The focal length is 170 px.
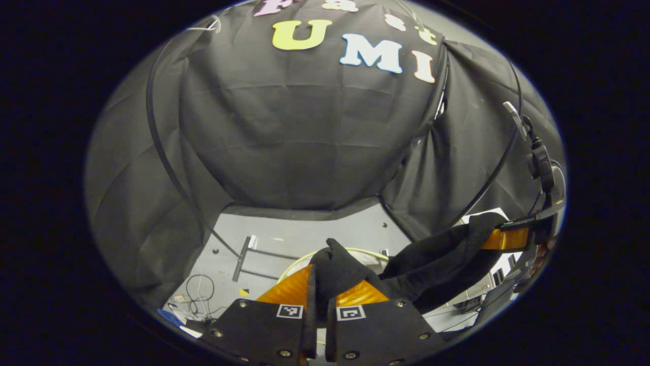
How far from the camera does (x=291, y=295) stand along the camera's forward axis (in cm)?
8.1

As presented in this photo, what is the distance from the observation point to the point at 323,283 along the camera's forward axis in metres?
0.099

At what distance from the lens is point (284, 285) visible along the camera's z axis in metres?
0.096

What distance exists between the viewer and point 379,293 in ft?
0.261

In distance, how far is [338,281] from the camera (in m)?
0.098
